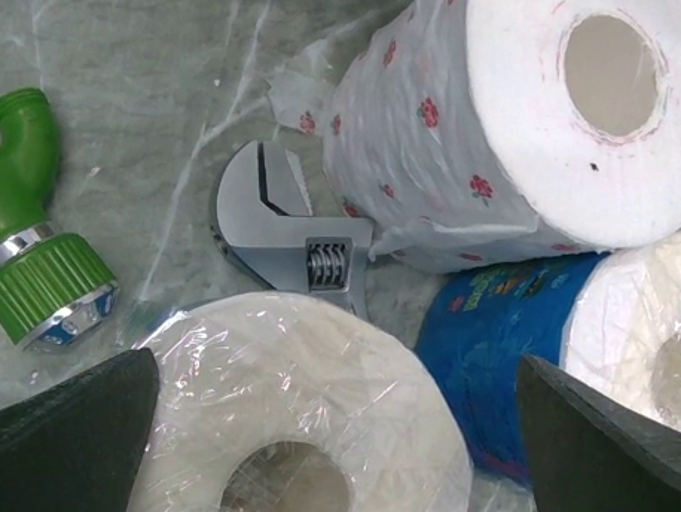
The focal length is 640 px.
### If this picture were rotated 180 degrees, would the pink-dotted roll at (x=531, y=94) end up to the left or right of the plastic-wrapped roll at (x=295, y=481)?
[A] right [B] left
[B] left

### If a tracker's offset is estimated x minus true x (rightward positive), and it put the estimate on the plastic-wrapped roll at (x=295, y=481) when the truth was the pink-dotted roll at (x=531, y=94), is the offset negative or positive?
[A] positive [B] negative
[B] negative

